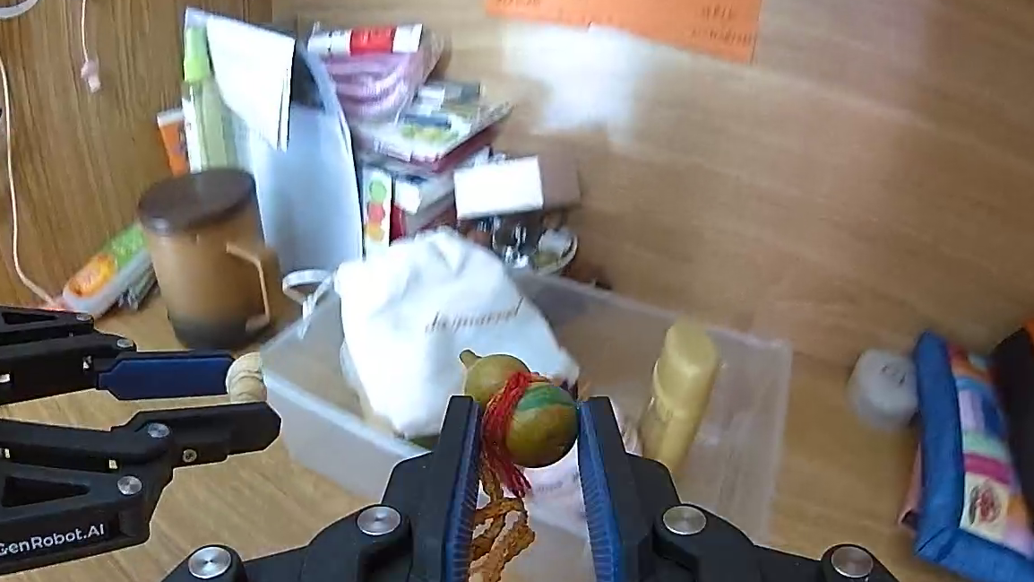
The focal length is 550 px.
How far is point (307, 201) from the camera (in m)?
0.407
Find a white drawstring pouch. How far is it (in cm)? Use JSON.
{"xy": [420, 304], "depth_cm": 26.1}
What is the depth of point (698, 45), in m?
0.344
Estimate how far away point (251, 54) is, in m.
0.314
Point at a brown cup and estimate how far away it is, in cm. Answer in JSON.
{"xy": [216, 268], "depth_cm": 32.1}
